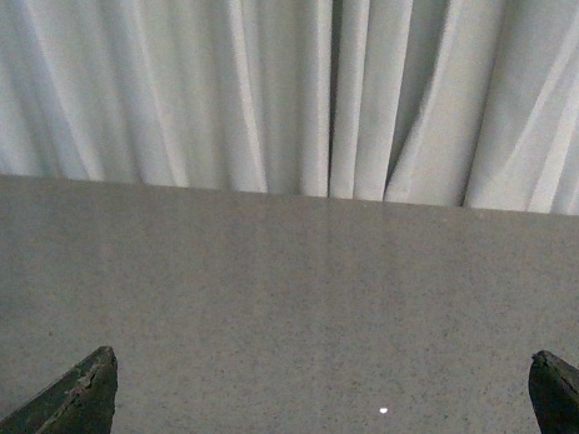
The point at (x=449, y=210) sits 641 millimeters from the camera.
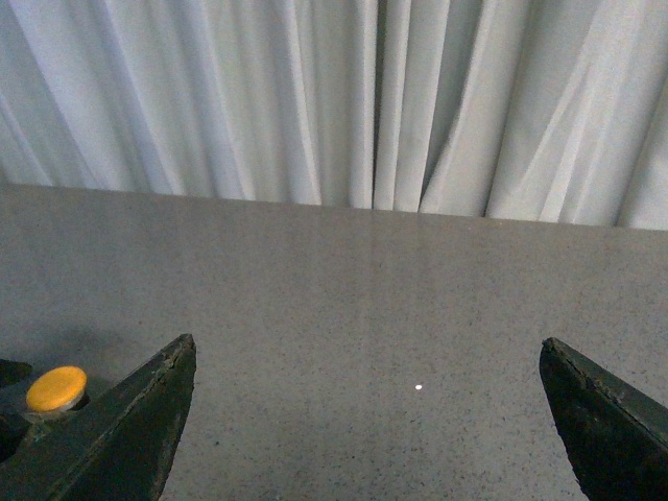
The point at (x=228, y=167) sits 710 millimeters from the camera.
